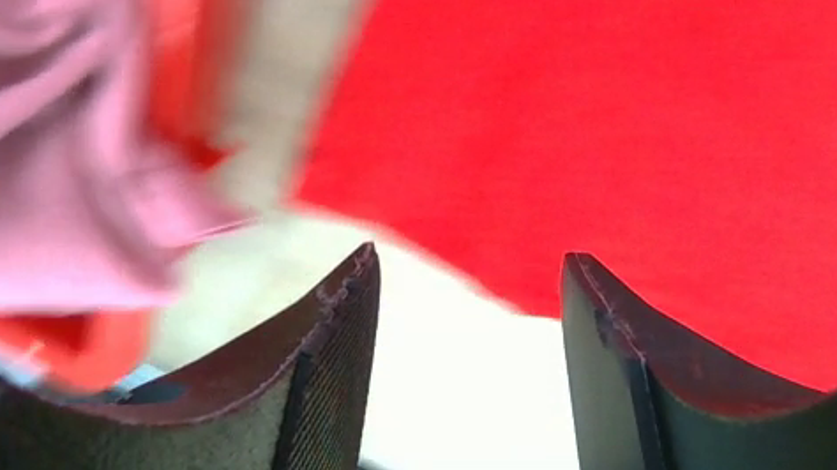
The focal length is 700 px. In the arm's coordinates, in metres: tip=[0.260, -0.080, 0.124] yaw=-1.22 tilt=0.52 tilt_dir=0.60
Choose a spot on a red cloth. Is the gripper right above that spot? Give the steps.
Red cloth: at (710, 27)
Where the gripper would land: (520, 118)
Offset right in the image: about 0.062 m
Offset up in the image: about 0.036 m
Image right, in the arm's axes = (cos(yaw), sin(yaw)) = (cos(-1.22), sin(-1.22)) = (0.344, -0.939)
Image up, in the arm's axes = (-sin(yaw), cos(yaw)) = (0.939, 0.344)
Move = offset right * image right + offset up * image up = 0.062 * (0.344, -0.939) + 0.036 * (0.939, 0.344) = (0.055, -0.046) m
Goal = tip + move = (0.260, -0.080) + (0.055, -0.046) = (0.315, -0.126) m
Length of the move = sqrt(0.055^2 + (-0.046)^2) = 0.072 m
Lined up (within 0.02 m)? 0.072 >= 0.02, so no
